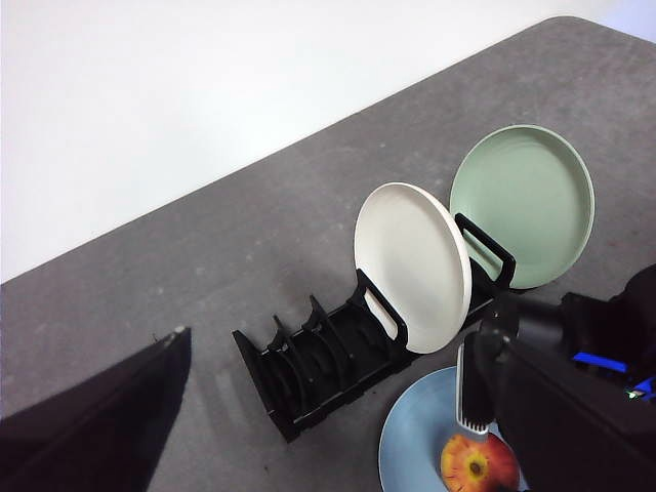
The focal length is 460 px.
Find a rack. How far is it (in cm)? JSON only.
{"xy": [308, 379], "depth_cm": 54.9}
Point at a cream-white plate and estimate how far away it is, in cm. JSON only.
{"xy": [410, 265], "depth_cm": 55.9}
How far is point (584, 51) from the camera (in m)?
0.943
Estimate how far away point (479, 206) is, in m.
0.624
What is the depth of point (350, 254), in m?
0.702
